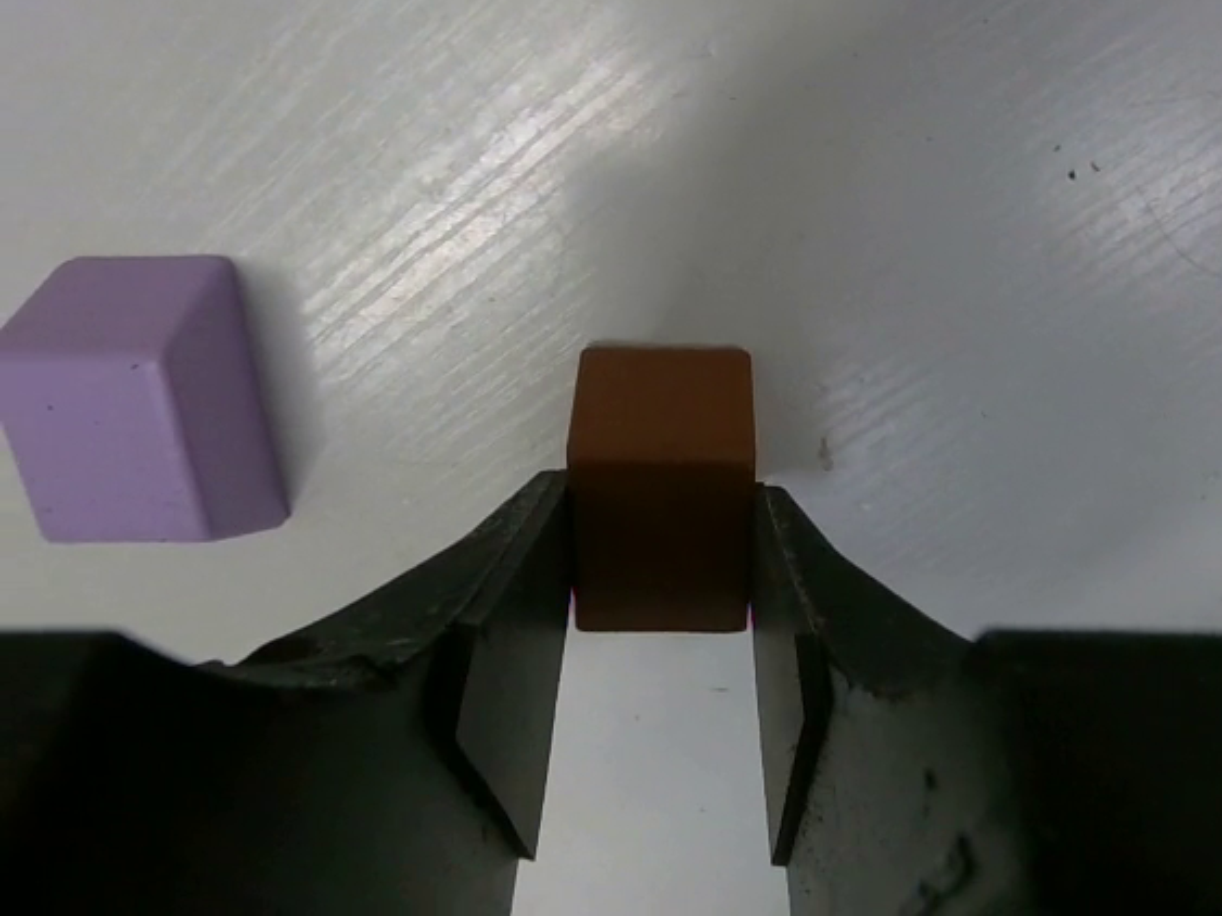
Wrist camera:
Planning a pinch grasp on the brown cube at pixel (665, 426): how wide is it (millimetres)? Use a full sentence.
The span of the brown cube at pixel (665, 426) from edge to edge is 29 millimetres.
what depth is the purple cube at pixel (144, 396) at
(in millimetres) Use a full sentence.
Along the camera's viewing axis, the purple cube at pixel (144, 396) is 131 millimetres out.
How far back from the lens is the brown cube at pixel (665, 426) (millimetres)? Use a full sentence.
Looking through the camera, the brown cube at pixel (665, 426) is about 136 millimetres away.
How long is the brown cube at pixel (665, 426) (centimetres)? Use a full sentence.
Judging from the image, the brown cube at pixel (665, 426) is about 4.8 centimetres long.
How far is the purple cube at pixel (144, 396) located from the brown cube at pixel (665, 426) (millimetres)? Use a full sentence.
The segment joining the purple cube at pixel (144, 396) and the brown cube at pixel (665, 426) has a length of 81 millimetres.
